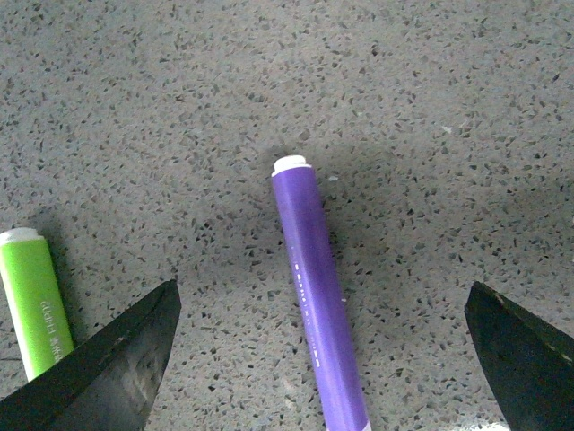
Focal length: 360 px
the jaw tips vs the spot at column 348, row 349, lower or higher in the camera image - Higher.
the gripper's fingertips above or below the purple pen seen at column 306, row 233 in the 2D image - Below.
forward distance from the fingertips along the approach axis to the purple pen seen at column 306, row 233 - 0.030 metres.
